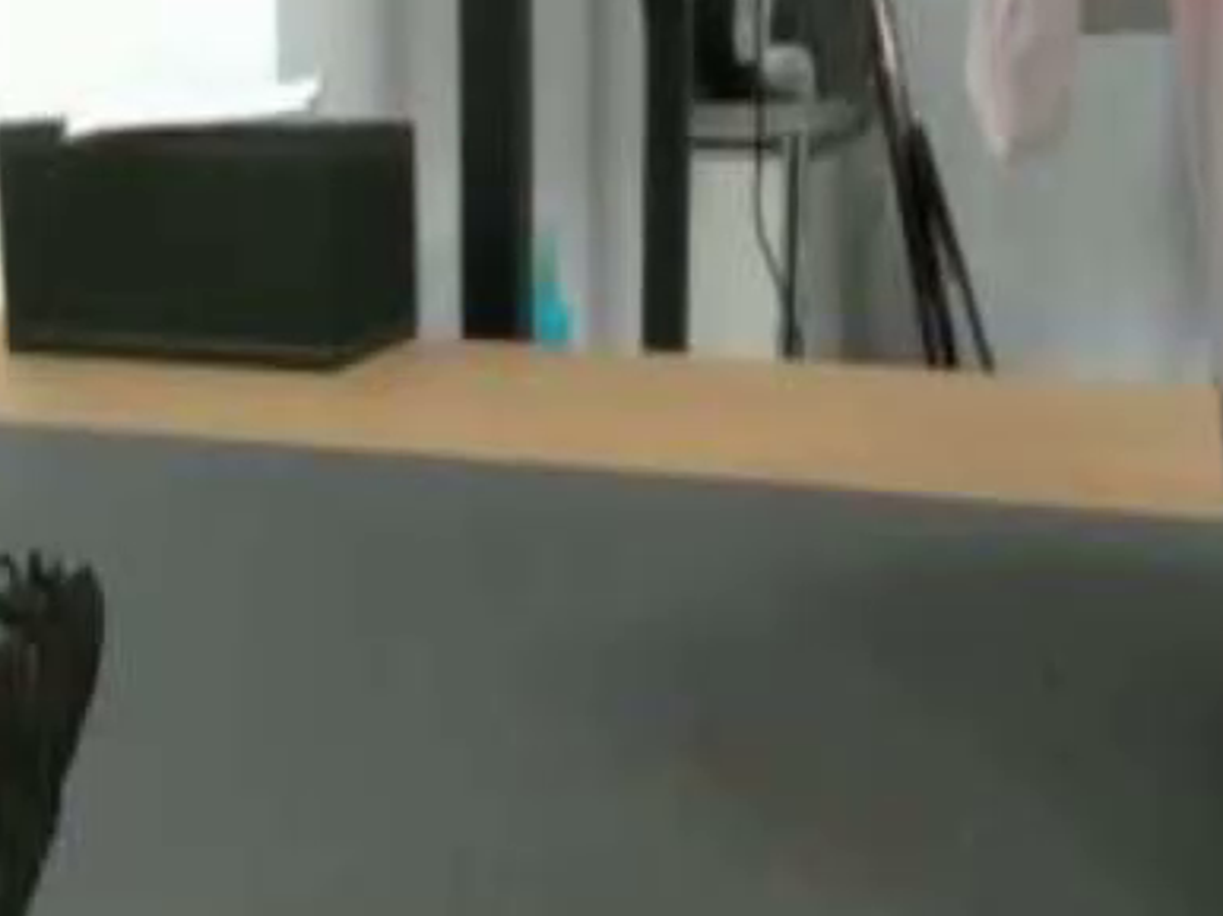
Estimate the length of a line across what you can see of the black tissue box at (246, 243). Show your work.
Actual size ~ 22.4 cm
Edge pixels: (2, 246), (414, 241)
Size in the image = sqrt((414 - 2)**2 + (246 - 241)**2) = 412 px
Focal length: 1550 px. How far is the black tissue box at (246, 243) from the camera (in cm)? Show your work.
Depth = focal length * actual size / size in the image = 1550 * 22.4 / 412 = 84.3 cm
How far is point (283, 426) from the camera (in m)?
0.71
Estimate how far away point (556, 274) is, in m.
1.34
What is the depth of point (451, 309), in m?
1.23
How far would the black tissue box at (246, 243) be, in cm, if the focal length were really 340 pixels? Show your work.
Depth = focal length * actual size / size in the image = 340 * 22.4 / 412 = 18.5 cm
